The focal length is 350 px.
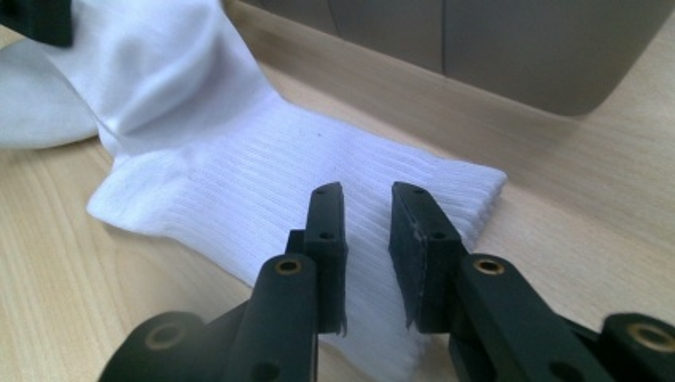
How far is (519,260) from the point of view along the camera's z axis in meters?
0.10

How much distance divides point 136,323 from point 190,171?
58 millimetres

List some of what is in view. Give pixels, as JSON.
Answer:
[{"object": "ribbed cuff", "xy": [319, 183]}]

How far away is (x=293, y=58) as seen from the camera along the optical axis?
0.576ft

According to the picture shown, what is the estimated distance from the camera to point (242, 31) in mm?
199

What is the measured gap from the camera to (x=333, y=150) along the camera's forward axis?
0.12 meters

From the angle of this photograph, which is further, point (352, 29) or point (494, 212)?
point (352, 29)

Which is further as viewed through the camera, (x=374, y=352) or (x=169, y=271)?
(x=169, y=271)

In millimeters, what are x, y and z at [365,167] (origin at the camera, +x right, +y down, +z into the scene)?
(9, -7, 112)

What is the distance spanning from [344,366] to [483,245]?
0.166ft

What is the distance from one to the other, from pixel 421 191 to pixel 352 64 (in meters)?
0.10

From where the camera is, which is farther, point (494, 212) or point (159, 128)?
point (159, 128)

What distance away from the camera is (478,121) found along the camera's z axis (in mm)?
130

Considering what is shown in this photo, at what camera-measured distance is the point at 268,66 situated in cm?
17.7

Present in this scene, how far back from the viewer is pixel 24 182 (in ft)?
0.58

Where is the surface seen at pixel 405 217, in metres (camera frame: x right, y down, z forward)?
(0.016, 0.006, 0.082)

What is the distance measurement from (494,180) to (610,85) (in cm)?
5.3

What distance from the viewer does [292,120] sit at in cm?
13.7
